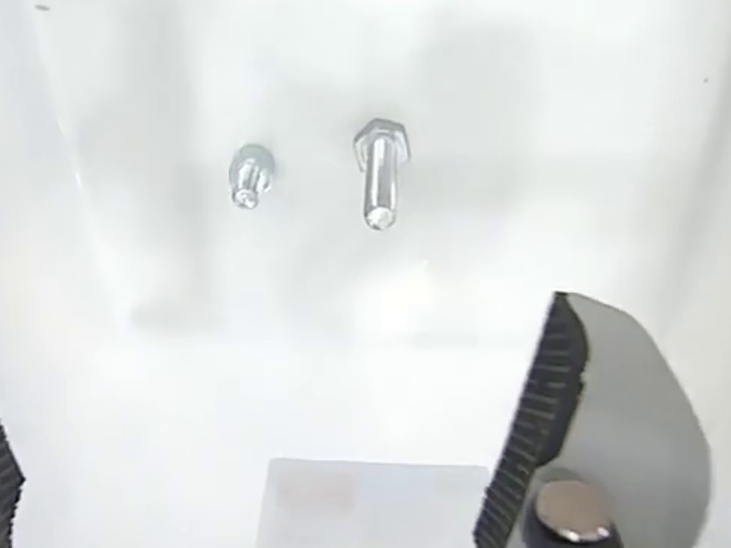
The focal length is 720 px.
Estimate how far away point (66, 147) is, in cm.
20.2
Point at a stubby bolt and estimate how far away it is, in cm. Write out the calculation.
Pixel: (378, 144)
Endpoints: (382, 121), (382, 229)
Size in pixels = 229 - 121 = 108 px
Real size ≈ 2.9 cm
Distance from the camera = focal length × real size / size in pixels = 720 × 2.9 / 108 = 19.3 cm
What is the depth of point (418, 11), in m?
0.170
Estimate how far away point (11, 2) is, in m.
0.178
